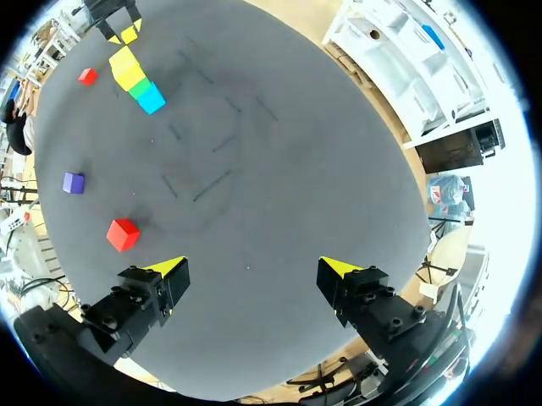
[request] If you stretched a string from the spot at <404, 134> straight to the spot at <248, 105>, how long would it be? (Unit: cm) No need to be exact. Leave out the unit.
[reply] 151
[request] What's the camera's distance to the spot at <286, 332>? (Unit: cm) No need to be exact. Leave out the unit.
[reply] 21
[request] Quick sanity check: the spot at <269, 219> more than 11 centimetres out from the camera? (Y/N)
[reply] Y
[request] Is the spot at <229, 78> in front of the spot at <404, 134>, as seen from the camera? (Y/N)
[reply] Y
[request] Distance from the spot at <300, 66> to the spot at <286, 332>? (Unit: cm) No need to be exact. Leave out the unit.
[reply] 42
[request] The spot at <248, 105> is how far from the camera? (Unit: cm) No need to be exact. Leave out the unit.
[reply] 22
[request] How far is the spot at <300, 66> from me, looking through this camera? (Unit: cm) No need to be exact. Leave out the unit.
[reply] 22
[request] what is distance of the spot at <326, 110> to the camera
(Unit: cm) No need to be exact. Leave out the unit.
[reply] 23
